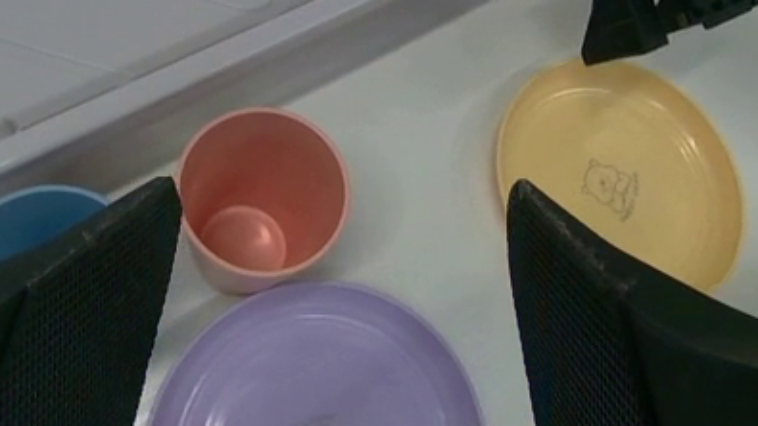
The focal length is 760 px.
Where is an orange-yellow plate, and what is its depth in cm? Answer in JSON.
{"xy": [605, 137], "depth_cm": 58.2}
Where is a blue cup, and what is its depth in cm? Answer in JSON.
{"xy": [25, 219], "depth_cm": 35.3}
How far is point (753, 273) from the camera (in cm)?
56.6
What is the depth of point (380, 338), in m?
0.475
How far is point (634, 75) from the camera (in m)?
0.593
